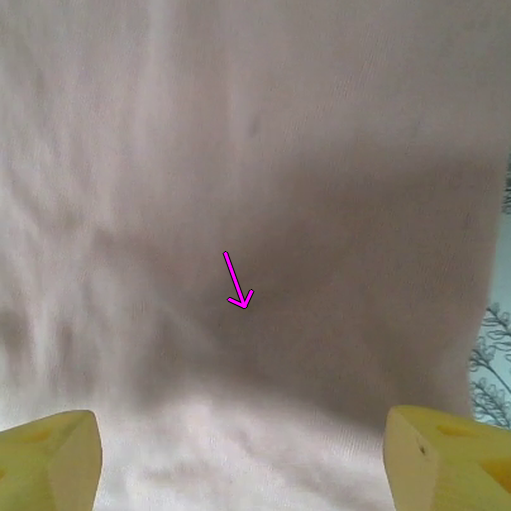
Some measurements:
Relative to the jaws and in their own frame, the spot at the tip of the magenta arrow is 1 mm right, 0 mm up and 43 mm forward.
